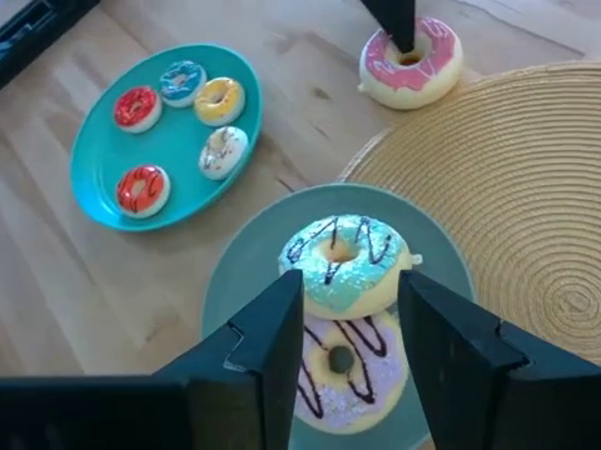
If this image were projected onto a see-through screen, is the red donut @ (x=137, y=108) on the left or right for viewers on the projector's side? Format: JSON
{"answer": "left"}
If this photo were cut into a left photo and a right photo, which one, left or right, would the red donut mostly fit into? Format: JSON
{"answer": "left"}
